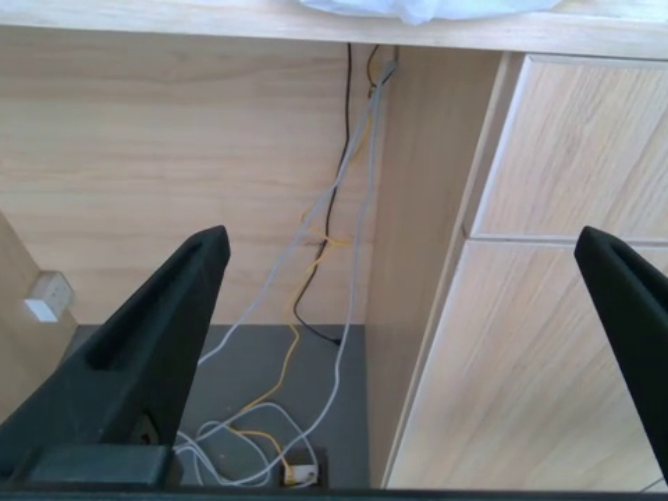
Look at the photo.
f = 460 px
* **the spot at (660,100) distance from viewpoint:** 231 millimetres
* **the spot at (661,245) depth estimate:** 305 millimetres
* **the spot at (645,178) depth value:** 266 millimetres
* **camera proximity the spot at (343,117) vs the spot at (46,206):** the spot at (343,117)
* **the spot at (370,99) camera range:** 743 millimetres
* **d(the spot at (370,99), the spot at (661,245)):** 521 millimetres
